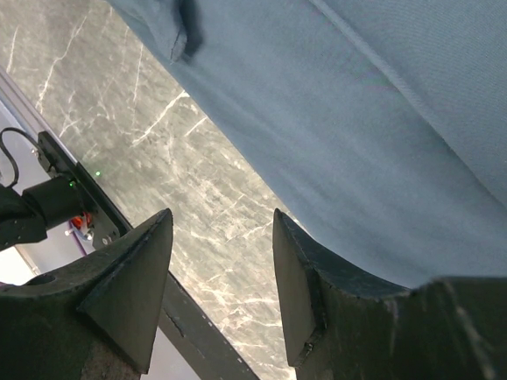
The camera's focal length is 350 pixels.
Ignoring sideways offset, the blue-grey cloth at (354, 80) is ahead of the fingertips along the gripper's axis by 89 mm.
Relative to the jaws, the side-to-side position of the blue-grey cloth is 75 mm right.
